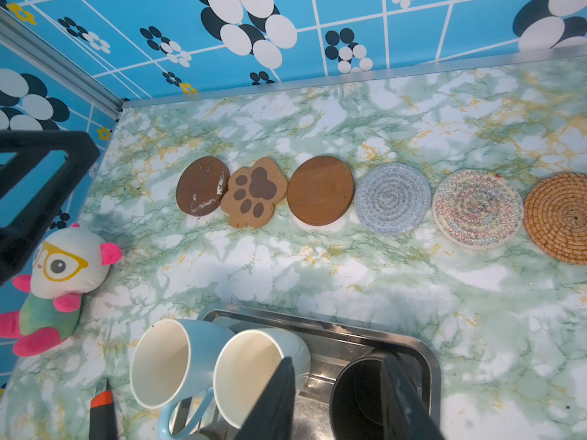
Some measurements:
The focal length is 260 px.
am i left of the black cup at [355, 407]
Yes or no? yes
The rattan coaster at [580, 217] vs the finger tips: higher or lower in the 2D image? higher
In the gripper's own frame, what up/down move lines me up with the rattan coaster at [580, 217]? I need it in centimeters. down: 4.2 cm
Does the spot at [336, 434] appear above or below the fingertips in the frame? below
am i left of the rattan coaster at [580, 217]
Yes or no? yes
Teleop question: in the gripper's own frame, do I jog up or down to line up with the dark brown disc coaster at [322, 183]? down
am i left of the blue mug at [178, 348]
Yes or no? no
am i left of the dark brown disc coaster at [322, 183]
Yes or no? no
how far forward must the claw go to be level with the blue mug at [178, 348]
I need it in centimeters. 17.3 cm
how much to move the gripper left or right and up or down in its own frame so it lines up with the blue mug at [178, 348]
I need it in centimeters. left: 20.3 cm; down: 20.3 cm
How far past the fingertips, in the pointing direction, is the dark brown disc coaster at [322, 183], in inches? 13.0 in
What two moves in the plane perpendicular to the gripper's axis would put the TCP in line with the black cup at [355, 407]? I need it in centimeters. right: 2.8 cm; down: 21.7 cm
